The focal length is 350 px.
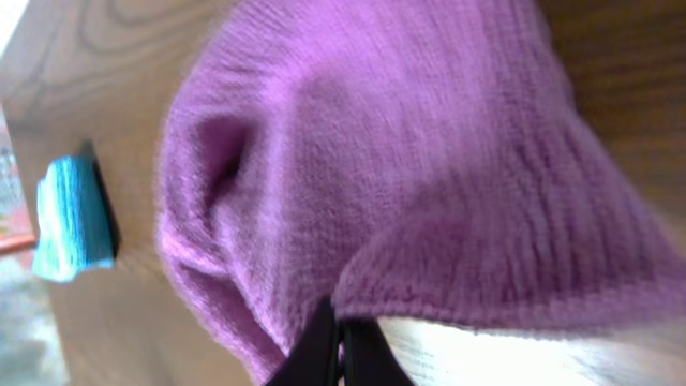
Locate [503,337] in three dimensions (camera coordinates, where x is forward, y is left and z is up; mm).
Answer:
(132, -63, -56)

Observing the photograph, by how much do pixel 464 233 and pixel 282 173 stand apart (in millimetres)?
88

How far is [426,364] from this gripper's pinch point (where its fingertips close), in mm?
86

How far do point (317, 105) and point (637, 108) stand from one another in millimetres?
115

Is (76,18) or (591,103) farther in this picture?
(76,18)

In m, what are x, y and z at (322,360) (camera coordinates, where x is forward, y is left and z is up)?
(0.060, 0.003, -0.029)

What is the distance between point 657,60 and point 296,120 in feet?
0.427

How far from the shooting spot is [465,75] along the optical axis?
0.396ft

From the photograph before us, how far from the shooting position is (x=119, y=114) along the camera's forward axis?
328 mm

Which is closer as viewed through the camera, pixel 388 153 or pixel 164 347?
pixel 388 153

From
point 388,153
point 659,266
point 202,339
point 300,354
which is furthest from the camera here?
point 202,339

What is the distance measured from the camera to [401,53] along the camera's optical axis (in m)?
0.134

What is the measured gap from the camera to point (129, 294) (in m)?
0.399

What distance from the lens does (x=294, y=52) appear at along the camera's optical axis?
0.536ft

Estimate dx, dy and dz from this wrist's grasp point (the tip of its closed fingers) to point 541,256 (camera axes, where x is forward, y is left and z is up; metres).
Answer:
(0.016, -0.065, 0.014)

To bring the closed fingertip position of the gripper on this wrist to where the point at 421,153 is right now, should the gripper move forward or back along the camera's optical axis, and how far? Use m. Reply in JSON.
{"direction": "forward", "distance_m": 0.041}

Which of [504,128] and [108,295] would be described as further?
[108,295]

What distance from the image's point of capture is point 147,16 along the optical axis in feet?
0.863

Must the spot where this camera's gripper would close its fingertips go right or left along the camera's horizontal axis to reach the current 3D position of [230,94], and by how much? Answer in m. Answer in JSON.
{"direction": "left", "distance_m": 0.058}

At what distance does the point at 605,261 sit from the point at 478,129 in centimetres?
5.6

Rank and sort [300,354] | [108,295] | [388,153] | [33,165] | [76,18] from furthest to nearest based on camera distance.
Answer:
[33,165] → [108,295] → [76,18] → [388,153] → [300,354]

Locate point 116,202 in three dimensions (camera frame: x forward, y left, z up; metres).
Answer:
(0.374, 0.242, -0.012)

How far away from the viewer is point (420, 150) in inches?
5.34

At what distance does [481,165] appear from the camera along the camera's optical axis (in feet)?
0.400

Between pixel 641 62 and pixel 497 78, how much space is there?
37mm

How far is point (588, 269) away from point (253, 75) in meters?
0.164

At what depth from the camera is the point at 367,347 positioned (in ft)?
0.208
